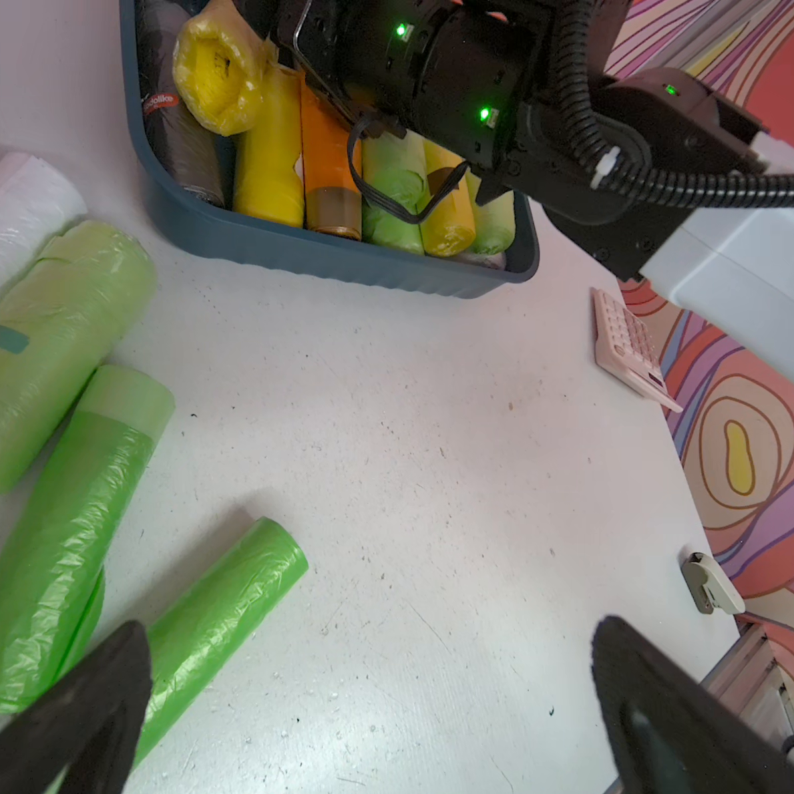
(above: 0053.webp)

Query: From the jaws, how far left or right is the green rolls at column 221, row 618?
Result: Left 7.4 cm
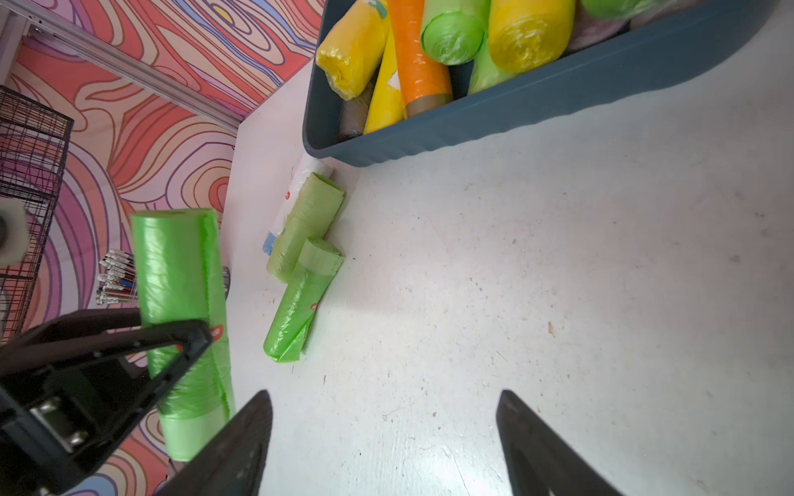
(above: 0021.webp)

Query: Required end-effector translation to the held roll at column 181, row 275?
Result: Left 11.7 cm, up 0.3 cm, forward 7.3 cm
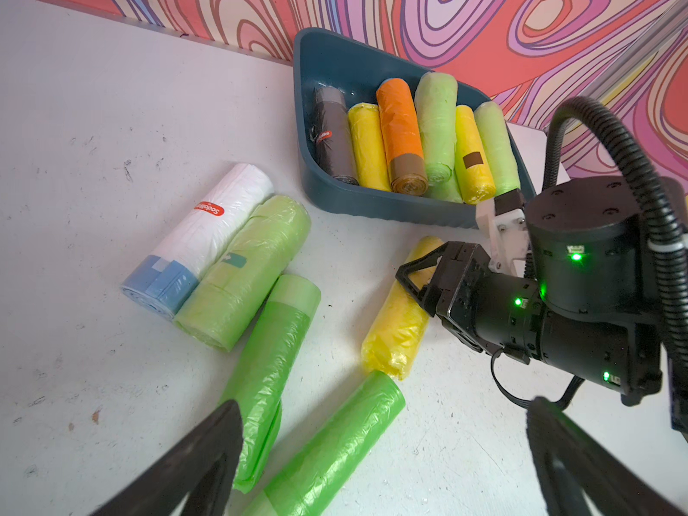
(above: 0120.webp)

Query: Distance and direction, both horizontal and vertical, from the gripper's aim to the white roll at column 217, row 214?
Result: Left 14.3 cm, up 0.2 cm
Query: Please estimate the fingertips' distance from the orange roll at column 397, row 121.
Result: ~33.5 cm
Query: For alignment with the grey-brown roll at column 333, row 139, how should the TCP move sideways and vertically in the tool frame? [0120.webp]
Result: Left 5.8 cm, up 4.5 cm
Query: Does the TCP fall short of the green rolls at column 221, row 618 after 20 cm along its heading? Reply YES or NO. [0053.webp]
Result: NO
